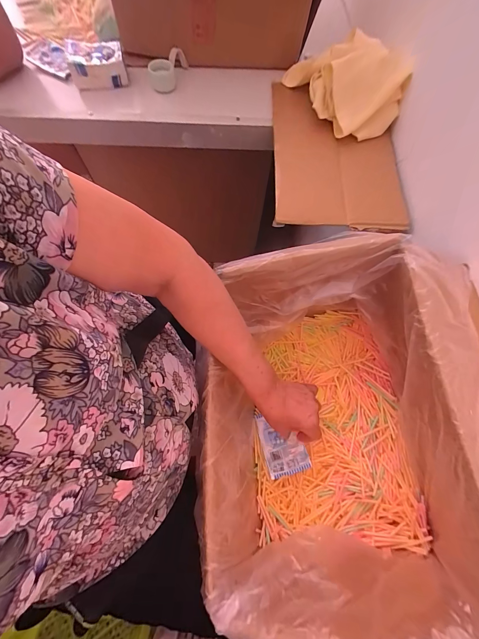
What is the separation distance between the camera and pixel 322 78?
0.474 m

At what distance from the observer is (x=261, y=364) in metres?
0.355

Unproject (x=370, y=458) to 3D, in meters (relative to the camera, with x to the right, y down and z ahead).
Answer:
(0.208, 0.221, 0.419)

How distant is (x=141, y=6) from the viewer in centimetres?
61.1

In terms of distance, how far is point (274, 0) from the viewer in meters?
0.406

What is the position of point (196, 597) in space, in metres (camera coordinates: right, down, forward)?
(-0.069, 0.442, 0.420)

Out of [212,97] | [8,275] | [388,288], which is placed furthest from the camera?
[212,97]

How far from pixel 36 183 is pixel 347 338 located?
50.1 centimetres

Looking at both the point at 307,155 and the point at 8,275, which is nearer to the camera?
the point at 8,275

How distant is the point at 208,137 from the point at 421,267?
1.548 feet

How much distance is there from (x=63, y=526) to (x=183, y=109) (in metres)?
0.645

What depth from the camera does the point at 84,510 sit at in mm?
204

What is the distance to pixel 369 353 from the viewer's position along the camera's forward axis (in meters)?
0.485

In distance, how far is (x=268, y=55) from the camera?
586mm

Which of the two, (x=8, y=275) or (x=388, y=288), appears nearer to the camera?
(x=8, y=275)

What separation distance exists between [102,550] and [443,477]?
14.63 inches

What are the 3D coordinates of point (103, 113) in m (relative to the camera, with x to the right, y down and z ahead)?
(-0.270, -0.409, 0.524)

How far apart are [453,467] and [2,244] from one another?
40.3 centimetres

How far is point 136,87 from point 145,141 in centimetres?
11.5

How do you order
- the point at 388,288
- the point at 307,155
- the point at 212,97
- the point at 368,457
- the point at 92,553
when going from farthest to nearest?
the point at 307,155 → the point at 212,97 → the point at 368,457 → the point at 388,288 → the point at 92,553

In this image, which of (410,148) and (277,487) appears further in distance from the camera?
(410,148)

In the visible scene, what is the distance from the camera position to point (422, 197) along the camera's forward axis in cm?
79.7

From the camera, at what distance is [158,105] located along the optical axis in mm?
526
